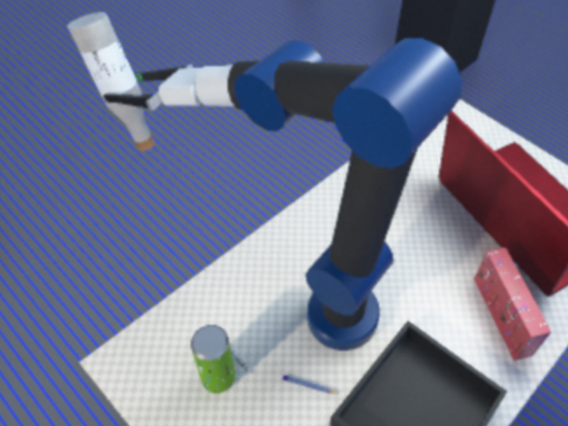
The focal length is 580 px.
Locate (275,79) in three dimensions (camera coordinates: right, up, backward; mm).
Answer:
(-11, 177, -765)

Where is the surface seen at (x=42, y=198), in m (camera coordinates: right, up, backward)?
(-0.871, 0.056, -2.190)

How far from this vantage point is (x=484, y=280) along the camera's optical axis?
985 mm

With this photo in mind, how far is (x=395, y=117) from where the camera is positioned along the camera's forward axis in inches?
20.52

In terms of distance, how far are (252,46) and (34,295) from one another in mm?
1474

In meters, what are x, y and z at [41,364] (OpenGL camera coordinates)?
(-0.716, -0.447, -1.806)

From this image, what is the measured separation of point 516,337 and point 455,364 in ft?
0.36

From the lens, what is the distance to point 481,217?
1.08 metres

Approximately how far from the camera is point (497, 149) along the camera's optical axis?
3.981 ft

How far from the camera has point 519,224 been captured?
969 mm

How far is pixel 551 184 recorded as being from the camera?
115.0 cm

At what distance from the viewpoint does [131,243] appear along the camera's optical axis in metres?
2.06

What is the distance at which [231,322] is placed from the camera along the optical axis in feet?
3.25

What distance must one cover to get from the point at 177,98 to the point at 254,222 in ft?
4.10

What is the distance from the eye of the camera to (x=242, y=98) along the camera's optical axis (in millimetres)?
822
